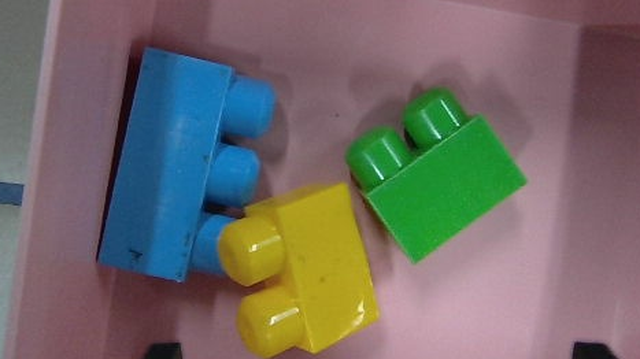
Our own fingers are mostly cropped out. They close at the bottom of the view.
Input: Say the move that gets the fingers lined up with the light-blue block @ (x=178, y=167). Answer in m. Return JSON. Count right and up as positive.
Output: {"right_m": -0.079, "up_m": 0.026}
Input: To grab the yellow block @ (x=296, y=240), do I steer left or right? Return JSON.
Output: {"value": "left"}
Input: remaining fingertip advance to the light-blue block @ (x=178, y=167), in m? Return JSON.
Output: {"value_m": 0.114}
